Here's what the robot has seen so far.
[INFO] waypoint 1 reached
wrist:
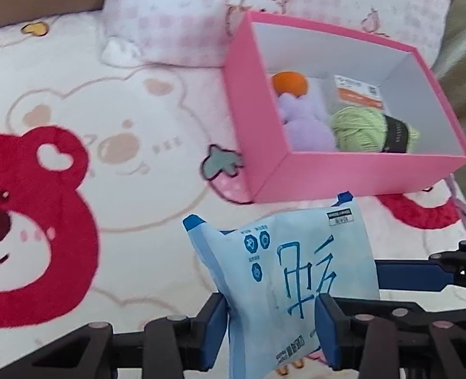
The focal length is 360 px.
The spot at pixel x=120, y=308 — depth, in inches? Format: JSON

{"answer_in": 12.0}

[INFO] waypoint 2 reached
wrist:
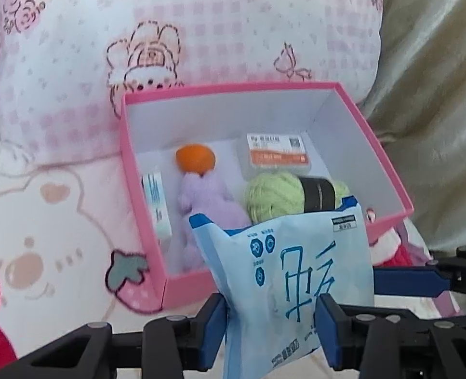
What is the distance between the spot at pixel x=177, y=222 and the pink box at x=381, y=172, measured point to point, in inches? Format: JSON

{"answer_in": 9.8}

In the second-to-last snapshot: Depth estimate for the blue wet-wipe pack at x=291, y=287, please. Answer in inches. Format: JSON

{"answer_in": 6.1}

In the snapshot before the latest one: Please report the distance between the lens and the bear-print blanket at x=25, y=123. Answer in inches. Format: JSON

{"answer_in": 14.0}

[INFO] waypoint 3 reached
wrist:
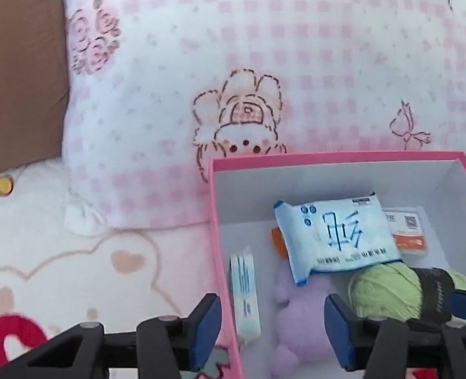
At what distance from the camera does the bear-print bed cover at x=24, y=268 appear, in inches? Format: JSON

{"answer_in": 13.2}

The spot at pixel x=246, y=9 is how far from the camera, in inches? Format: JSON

{"answer_in": 12.8}

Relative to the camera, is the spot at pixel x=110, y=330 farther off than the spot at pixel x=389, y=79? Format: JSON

{"answer": false}

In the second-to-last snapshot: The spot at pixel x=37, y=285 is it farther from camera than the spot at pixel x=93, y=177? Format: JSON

{"answer": false}

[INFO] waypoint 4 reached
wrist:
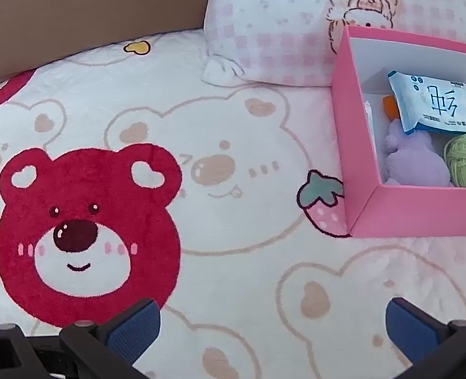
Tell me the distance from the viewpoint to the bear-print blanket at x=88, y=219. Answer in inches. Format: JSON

{"answer_in": 14.3}

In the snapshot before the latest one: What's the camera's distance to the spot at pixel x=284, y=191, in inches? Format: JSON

{"answer_in": 14.0}

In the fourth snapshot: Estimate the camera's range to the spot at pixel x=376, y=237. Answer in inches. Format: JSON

{"answer_in": 13.3}

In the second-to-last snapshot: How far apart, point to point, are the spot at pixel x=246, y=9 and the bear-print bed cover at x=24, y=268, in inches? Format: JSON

{"answer_in": 13.8}

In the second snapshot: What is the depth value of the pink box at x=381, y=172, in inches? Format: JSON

{"answer_in": 16.1}

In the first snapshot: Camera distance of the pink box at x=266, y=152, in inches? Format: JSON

{"answer_in": 13.7}

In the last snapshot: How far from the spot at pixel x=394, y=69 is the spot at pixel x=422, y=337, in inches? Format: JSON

{"answer_in": 14.8}

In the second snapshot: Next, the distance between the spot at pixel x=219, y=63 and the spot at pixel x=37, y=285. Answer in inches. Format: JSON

{"answer_in": 13.4}

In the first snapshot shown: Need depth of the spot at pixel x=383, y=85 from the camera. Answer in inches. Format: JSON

{"answer_in": 21.6}

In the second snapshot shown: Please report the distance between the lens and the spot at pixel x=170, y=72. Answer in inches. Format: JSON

{"answer_in": 16.4}

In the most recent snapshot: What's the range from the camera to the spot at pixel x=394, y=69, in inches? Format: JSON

{"answer_in": 15.3}

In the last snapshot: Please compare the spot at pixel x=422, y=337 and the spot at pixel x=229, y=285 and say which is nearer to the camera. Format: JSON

{"answer": "spot at pixel x=422, y=337"}

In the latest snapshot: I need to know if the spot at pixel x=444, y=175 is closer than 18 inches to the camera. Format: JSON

{"answer": true}

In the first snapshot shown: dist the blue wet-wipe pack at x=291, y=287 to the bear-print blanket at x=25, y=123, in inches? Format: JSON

{"answer_in": 13.8}

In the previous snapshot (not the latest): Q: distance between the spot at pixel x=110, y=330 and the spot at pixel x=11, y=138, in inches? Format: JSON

{"answer_in": 9.8}

